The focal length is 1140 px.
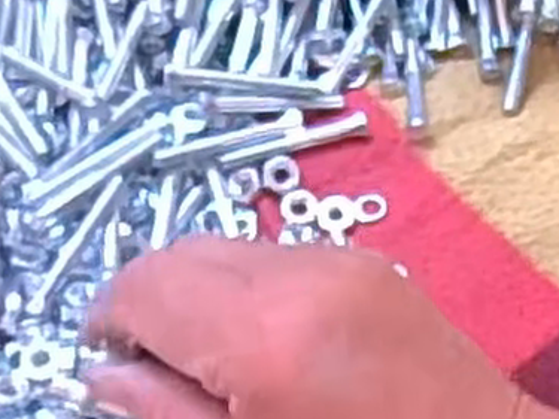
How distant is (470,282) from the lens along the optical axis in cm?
40.8

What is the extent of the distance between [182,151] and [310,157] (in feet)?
0.159

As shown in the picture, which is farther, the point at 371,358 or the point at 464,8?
the point at 464,8

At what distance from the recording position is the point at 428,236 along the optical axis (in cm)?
42.0

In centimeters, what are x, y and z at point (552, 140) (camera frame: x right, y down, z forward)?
(10.5, -2.7, 43.3)

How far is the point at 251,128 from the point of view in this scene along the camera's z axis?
43.9cm

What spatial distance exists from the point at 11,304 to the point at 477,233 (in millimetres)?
170

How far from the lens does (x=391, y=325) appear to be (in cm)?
27.0

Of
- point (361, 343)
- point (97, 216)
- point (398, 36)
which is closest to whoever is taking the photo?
point (361, 343)

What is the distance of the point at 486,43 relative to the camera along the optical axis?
1.505ft

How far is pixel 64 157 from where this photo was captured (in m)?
0.435

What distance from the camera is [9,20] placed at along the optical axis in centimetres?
45.6

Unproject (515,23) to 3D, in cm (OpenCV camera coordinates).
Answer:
(9.5, -7.5, 45.5)

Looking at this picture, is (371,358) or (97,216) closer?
(371,358)

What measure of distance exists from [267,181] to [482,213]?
0.268 feet

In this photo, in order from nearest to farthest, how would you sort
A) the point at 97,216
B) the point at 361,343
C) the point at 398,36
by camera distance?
1. the point at 361,343
2. the point at 97,216
3. the point at 398,36

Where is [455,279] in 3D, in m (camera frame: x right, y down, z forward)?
(0.064, 0.025, 0.409)

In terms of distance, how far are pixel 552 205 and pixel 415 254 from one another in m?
0.055

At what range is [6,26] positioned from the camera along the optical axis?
1.494 ft

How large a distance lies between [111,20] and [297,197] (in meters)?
0.105

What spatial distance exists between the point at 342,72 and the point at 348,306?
20.5 centimetres

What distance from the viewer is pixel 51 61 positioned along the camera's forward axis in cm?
44.9

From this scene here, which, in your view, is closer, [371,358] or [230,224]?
[371,358]
